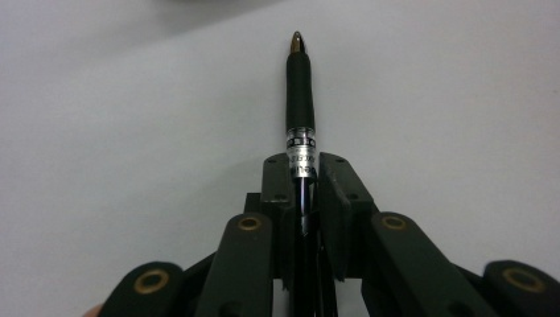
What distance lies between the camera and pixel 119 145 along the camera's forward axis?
0.122 metres

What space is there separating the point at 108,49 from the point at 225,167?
0.089 metres

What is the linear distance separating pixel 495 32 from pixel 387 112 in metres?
0.081

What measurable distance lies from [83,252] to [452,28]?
0.648 ft

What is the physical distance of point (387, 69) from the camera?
0.139m

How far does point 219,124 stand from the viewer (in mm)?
126

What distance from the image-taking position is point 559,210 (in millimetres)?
112

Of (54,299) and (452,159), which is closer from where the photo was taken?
(54,299)

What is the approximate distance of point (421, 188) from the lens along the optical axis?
0.379ft

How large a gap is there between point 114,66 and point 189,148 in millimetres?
61

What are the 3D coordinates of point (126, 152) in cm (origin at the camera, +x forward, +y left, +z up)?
(12.1, 6.5, 0.3)

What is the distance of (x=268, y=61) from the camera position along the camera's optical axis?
14.0cm

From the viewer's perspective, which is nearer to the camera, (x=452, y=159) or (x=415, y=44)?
(x=452, y=159)

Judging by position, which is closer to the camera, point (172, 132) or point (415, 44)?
point (172, 132)

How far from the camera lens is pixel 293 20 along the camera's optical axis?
0.495ft

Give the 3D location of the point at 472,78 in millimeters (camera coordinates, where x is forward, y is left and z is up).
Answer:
(137, -92, 39)

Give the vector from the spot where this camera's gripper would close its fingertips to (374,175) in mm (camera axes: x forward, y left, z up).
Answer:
(4, -29, 1)

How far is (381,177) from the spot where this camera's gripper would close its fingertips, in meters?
0.032

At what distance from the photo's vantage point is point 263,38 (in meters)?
0.146

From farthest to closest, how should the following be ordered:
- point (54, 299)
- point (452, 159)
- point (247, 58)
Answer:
point (247, 58)
point (452, 159)
point (54, 299)

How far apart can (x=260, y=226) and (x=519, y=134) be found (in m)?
0.127

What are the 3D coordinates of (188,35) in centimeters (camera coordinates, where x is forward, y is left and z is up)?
(14.6, 4.7, 6.3)

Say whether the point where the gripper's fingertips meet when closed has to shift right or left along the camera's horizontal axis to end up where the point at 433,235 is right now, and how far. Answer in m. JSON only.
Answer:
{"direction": "right", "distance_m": 0.049}

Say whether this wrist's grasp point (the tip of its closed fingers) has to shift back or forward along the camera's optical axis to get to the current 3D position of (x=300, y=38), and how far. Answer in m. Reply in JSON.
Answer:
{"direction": "forward", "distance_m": 0.026}

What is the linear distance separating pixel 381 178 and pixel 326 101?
0.139 feet

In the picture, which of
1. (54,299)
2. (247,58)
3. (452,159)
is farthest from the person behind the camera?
(247,58)

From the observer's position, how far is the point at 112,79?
0.135 metres
